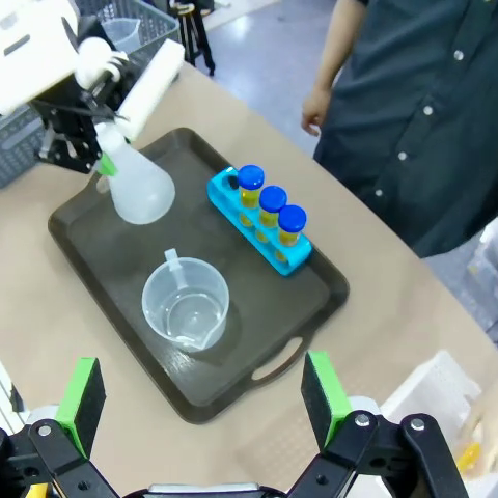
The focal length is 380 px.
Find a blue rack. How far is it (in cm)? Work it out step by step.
Pixel: (223, 196)
Edge pixels: (214, 176), (301, 264)
Size in the image = √((301 - 214)² + (264 - 176)²) = 124 px
Physical size ≈ 17.3 cm
Distance = focal length · physical size / size in the image = 380 · 17.3 / 124 = 53.0 cm
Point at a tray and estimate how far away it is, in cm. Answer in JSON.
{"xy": [276, 308], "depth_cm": 50.8}
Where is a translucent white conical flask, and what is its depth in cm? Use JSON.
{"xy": [142, 191], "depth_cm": 44.3}
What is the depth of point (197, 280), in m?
0.460
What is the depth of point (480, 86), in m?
0.358
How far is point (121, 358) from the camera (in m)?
0.503
